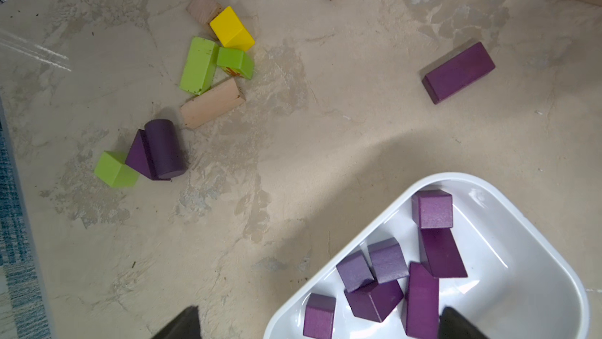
The longer purple brick located at (419, 312) lands on which side, right or left, if the image is flipped side-to-side? -> Left
After trading the spots of the green cube located at (200, 65) and the longer purple brick located at (419, 312), which way would the green cube located at (200, 65) have moved in the picture, right or left? -> Right
To give the green cube located at (200, 65) more sideways clearance from the purple oblong wooden brick located at (470, 65), which way should the green cube located at (200, 65) be slid in the image, right or left? -> Left
From the camera's perspective, if the gripper moves sideways to knock the purple oblong wooden brick located at (470, 65) aside, is the gripper side farthest from the purple oblong wooden brick located at (470, 65) its right or left? -> Left
Viewing this photo on a small screen that starts at the top and scrolls down, which of the longer purple brick located at (419, 312) or the purple oblong wooden brick located at (470, 65) comes into view first? -> The purple oblong wooden brick
